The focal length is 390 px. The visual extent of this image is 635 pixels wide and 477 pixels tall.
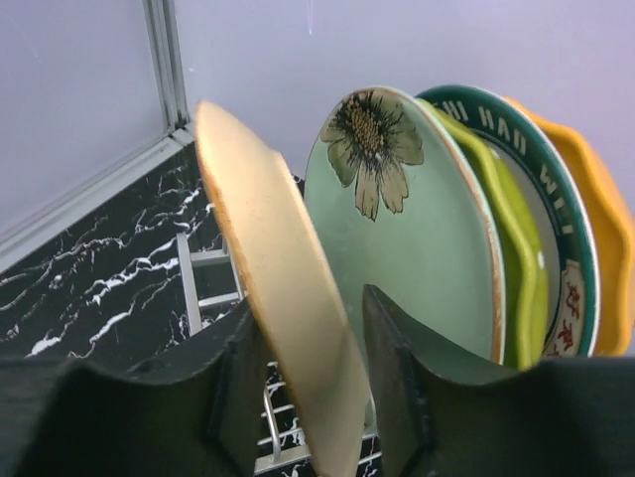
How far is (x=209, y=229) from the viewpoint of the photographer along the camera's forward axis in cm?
55.1

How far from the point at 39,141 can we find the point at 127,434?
0.598 metres

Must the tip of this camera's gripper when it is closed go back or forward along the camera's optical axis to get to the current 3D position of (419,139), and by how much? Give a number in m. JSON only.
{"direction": "forward", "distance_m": 0.023}

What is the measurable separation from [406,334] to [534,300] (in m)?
0.083

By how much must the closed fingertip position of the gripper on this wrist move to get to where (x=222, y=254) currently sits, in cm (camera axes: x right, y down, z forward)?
(-7.4, -1.0, 14.9)

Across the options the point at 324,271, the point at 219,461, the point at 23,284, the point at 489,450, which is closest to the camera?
the point at 489,450

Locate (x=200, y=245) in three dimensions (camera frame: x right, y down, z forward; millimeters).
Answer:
(-166, 4, 533)

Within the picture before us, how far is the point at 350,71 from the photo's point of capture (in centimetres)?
45.5

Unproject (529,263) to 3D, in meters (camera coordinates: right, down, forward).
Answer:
(0.079, 0.008, 0.147)

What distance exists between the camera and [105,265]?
0.492m

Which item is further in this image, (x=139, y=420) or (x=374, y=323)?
(x=374, y=323)

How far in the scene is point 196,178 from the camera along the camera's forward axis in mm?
600

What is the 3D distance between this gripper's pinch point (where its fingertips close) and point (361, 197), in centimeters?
10.2

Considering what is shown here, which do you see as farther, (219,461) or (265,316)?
(265,316)

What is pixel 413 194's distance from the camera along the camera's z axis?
0.185 m

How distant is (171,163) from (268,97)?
0.188 meters

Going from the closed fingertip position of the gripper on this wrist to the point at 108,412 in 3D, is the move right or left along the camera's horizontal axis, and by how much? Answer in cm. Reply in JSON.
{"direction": "left", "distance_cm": 2.0}

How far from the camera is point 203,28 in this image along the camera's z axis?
1.756 feet

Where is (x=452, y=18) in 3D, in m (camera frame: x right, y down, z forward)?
(0.123, -0.210, 0.360)

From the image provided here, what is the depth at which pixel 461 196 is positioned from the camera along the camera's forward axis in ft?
0.495

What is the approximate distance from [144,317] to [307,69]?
1.195 ft

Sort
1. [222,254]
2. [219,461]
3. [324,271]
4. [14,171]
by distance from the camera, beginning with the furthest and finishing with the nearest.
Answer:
[14,171], [222,254], [324,271], [219,461]

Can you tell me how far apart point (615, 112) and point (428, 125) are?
0.942ft

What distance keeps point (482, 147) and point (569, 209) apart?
0.138 feet

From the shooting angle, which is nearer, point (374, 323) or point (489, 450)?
point (489, 450)

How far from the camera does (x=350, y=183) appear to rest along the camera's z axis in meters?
0.245

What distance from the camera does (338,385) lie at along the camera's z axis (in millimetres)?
130
